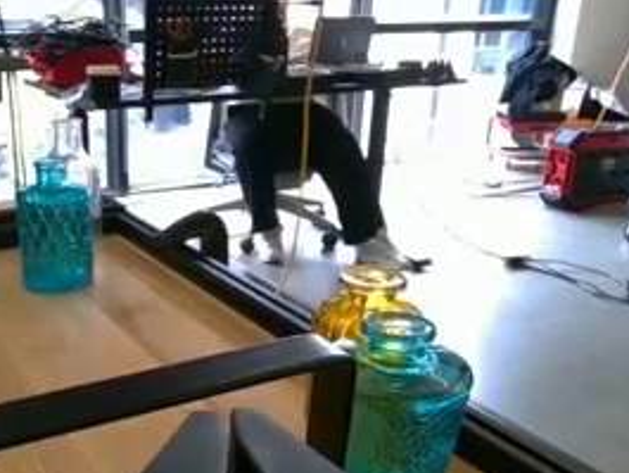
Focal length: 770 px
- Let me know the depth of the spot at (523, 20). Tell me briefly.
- The spot at (523, 20) lies at roughly 5.54 metres from the camera.
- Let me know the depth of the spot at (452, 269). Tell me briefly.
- The spot at (452, 269) lies at roughly 3.49 metres from the camera.
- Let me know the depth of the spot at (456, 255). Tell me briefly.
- The spot at (456, 255) lies at roughly 3.67 metres from the camera.
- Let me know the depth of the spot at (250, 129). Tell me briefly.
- The spot at (250, 129) lies at roughly 3.28 metres from the camera.
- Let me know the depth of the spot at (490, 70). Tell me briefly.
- The spot at (490, 70) lies at roughly 5.48 metres from the camera.
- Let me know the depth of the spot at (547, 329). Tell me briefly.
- The spot at (547, 329) lies at roughly 2.94 metres from the camera.
